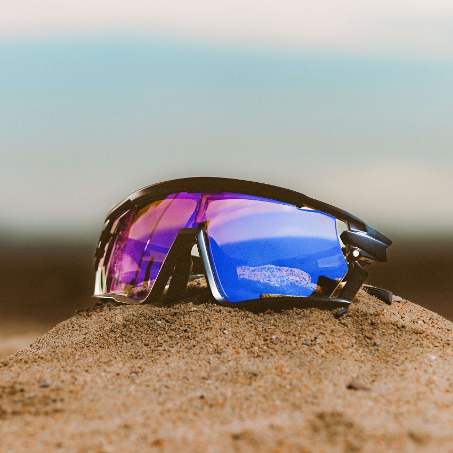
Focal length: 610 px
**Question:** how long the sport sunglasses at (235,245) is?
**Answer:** about 13.4cm

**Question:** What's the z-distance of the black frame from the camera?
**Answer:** about 29.1cm

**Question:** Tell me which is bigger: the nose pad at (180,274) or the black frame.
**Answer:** the black frame

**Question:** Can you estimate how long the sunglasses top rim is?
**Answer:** about 13.1cm

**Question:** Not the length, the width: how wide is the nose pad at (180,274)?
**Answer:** about 0.8cm

